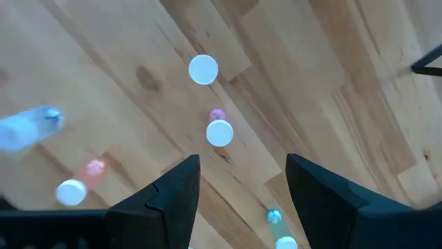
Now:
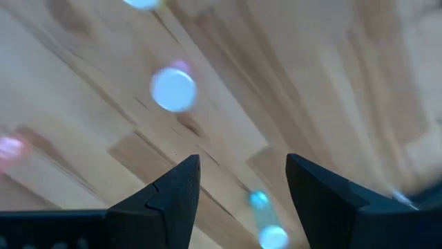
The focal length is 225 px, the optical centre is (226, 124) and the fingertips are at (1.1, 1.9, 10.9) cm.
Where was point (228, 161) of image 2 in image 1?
[250, 183]
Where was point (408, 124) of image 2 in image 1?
[397, 158]
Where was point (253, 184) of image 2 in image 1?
[269, 203]
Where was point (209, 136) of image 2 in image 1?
[237, 163]
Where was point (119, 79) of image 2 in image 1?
[176, 122]
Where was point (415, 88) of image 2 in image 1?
[399, 130]
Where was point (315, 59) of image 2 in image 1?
[316, 107]
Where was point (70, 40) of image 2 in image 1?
[147, 95]
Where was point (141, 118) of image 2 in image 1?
[188, 149]
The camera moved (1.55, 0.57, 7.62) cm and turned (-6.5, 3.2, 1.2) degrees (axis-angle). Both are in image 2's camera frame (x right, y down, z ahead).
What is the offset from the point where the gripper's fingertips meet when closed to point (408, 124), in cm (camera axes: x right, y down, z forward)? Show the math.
In image 1: (397, 158)
Lens distortion: small
Without the rotation = (397, 158) rotated by (6.5, -3.2, -1.2) degrees = (377, 128)
Parallax in x = 377 - 408 = -31 px
Pixels from centre = 377 - 226 = 151 px
Depth = (focal length · move right - pixels from centre · move ahead) / parallax = (225 · 1.55 - 151 · 7.62) / (-31) = (348.75 - 1150.62) / (-31) = -801.87 / (-31) = 25.9 cm
Right of the camera ≈ 21.3 cm
Down from the camera ≈ 0.0 cm
From the fingertips = (right, down, depth) - fingertips = (21.3, 0.0, 25.9) - (1.1, 1.9, 10.9) = (20.2, -1.9, 15.0) cm
Between the fingers? no
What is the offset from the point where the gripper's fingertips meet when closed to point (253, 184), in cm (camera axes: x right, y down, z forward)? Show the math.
In image 1: (269, 203)
Lens distortion: small
Without the rotation = (269, 203) rotated by (6.5, -3.2, -1.2) degrees = (256, 174)
Parallax in y = 174 - 184 = -10 px
Pixels from centre = 174 - 124 = 50 px
Depth = (focal length · move down - pixels from centre · move ahead) / parallax = (225 · 0.57 - 50 · 7.62) / (-10) = (128.25 - 381) / (-10) = -252.75 / (-10) = 25.3 cm
Right of the camera = (x - centre x) · depth / focal length = (253 - 226) · 25.3 / 225 = 3.0 cm
Down from the camera = (y - centre y) · depth / focal length = (184 - 124) · 25.3 / 225 = 6.7 cm
From the fingertips = (right, down, depth) - fingertips = (3.0, 6.7, 25.3) - (1.1, 1.9, 10.9) = (1.9, 4.8, 14.4) cm
Between the fingers? no
